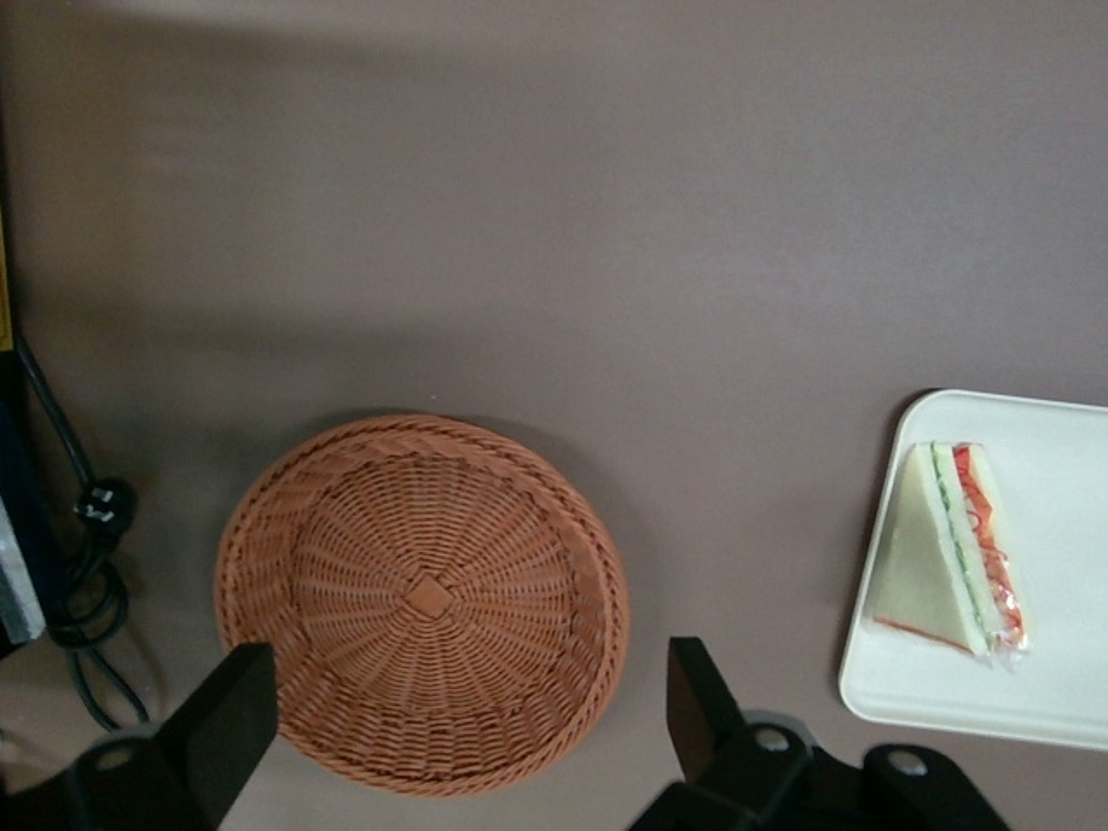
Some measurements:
[INFO] the sandwich near (x=944, y=580) longest dimension: 13.9 cm.
[INFO] gripper opening for the sandwich near (x=944, y=580): 8.7 cm.
[INFO] the sandwich near (x=944, y=580)–the round reddish-brown wicker basket near (x=433, y=587) distance: 35.4 cm.
[INFO] the round reddish-brown wicker basket near (x=433, y=587) vs the sandwich near (x=944, y=580) farther: The round reddish-brown wicker basket.
